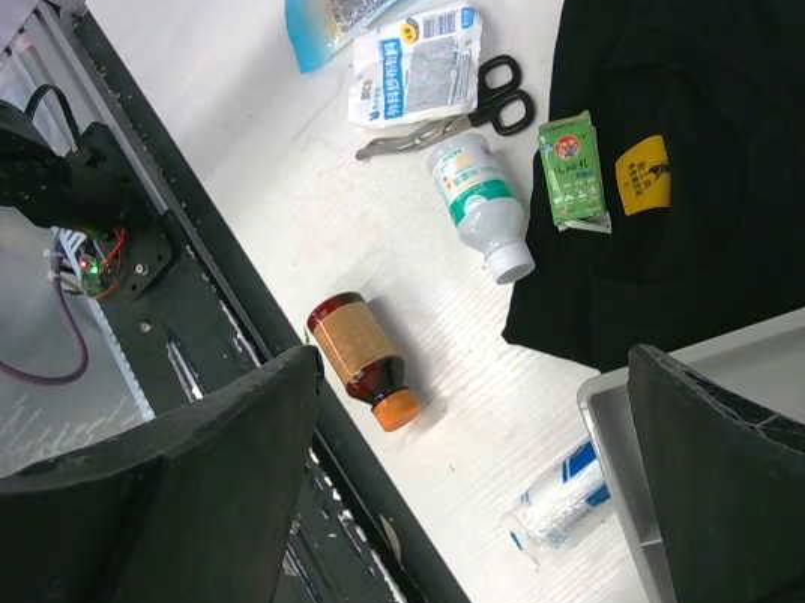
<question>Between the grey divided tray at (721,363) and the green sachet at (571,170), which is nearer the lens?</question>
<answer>the grey divided tray</answer>
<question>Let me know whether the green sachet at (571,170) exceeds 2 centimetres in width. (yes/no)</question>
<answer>yes</answer>
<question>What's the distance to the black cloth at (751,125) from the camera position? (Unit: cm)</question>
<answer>33.1 centimetres</answer>
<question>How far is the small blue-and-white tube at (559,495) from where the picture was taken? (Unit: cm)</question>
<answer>34.4 centimetres</answer>
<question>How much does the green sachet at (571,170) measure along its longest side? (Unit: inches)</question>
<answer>2.7 inches</answer>
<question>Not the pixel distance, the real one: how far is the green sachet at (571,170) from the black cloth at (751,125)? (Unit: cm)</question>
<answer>10.4 centimetres</answer>
